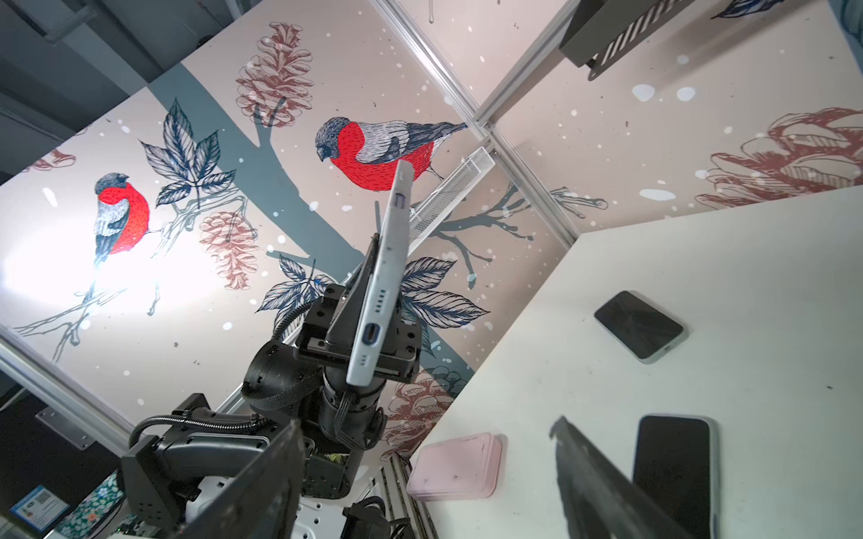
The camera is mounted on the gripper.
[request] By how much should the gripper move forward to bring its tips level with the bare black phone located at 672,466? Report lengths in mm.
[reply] Around 138 mm to go.
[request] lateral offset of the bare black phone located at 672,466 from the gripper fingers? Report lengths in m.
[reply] It's 0.256 m to the right.
